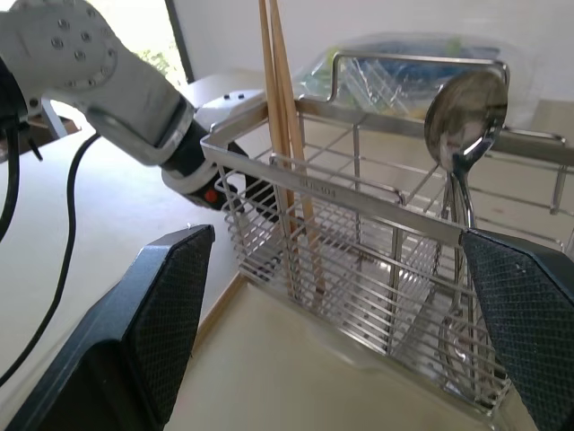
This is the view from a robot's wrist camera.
What's the as-the-crow-flies distance from pixel (204, 268) to the metal spoon @ (465, 111)? A rough figure will do.
Answer:
16 cm.
What's the as-the-crow-flies distance from pixel (192, 244) to pixel (535, 265)? A rough figure will do.
Answer:
8 cm.
What's the as-the-crow-flies distance from pixel (136, 71) to pixel (287, 417)? A rough figure will do.
Answer:
26 cm.
What's the as-the-crow-flies distance from pixel (348, 297) to pixel (529, 310)? A rough figure will do.
Answer:
23 cm.
closer one? pixel (535, 265) / the metal spoon @ (465, 111)
Answer:
Pixel (535, 265).
How far is pixel (136, 71) beyond pixel (204, 268) as seen from the camera? A rough figure will do.
Answer:
16 cm.
